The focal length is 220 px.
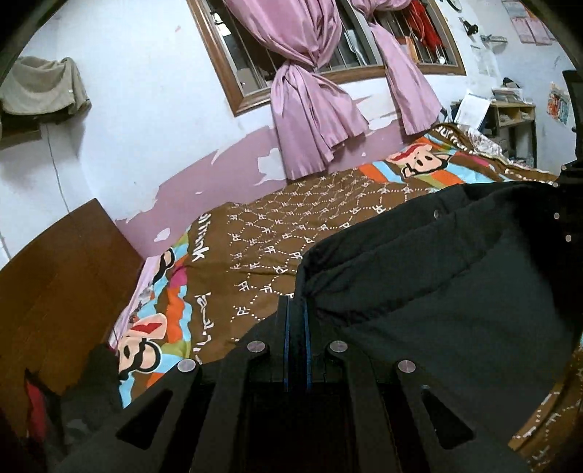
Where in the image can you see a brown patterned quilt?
(277, 233)

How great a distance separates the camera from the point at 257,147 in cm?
100.5

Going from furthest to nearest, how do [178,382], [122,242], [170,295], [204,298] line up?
[122,242] > [170,295] > [204,298] > [178,382]

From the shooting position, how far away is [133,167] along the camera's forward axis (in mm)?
880

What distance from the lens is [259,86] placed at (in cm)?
91.8

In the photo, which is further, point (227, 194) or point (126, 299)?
point (227, 194)

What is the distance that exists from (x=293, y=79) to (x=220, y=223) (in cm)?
74.5

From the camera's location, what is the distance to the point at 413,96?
92.9cm

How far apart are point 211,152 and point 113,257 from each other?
0.708 metres

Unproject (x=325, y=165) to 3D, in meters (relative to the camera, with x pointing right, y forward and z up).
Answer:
(0.160, 1.039, 0.391)

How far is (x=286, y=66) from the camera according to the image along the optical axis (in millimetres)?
835

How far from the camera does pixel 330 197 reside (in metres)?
0.802

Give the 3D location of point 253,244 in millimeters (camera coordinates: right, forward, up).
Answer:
(-122, 689, 2)

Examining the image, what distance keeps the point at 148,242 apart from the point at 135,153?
498 millimetres

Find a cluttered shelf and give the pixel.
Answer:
[510, 116]

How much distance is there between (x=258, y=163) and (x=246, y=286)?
0.737 m

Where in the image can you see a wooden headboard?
(55, 284)

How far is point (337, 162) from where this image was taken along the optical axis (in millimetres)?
1104

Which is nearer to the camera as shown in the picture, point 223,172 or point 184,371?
point 184,371

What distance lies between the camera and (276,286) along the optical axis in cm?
45.4

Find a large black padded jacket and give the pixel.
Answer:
(437, 291)
